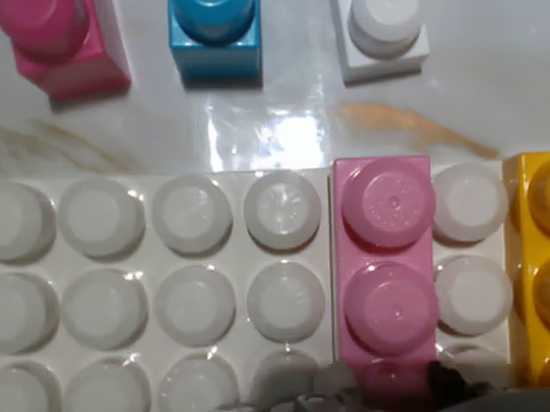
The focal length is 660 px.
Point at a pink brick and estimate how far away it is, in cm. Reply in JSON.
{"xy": [381, 186], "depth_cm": 18.5}
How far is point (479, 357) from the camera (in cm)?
23.1
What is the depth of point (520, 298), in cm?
23.1
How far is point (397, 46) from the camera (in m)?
0.234
